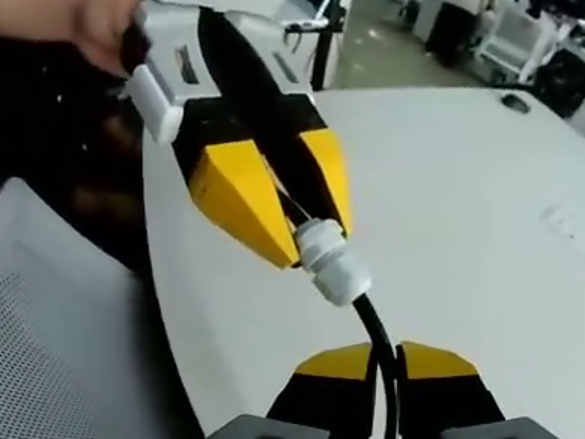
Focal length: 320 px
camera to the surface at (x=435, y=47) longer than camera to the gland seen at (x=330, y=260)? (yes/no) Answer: yes
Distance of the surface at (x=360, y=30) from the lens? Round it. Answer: 340 centimetres
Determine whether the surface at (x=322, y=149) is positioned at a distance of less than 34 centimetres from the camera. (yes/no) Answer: yes
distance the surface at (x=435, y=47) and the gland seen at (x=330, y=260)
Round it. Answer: 384 centimetres
